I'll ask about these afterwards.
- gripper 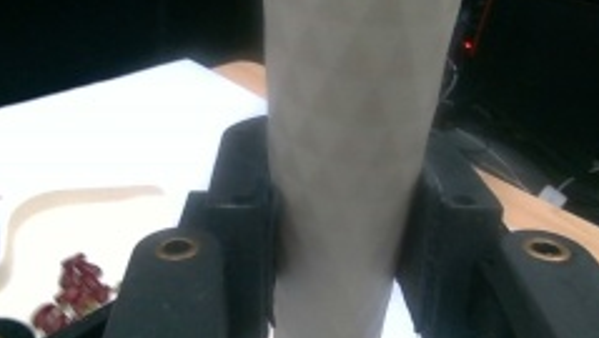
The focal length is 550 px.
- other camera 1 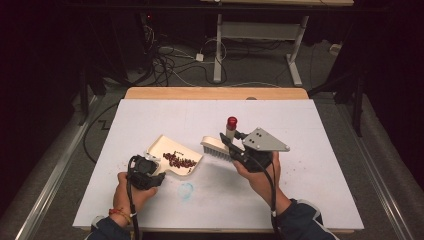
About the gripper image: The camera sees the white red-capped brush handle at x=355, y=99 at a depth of 7 centimeters.
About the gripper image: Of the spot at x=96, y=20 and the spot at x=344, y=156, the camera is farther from the spot at x=96, y=20.
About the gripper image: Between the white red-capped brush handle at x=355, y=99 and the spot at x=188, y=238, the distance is 3 centimeters.
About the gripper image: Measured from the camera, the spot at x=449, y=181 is 8 centimeters away.
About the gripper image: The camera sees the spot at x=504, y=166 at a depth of 187 centimeters.
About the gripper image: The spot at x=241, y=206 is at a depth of 8 centimeters.
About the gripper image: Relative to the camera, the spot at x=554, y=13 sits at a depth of 166 centimeters.
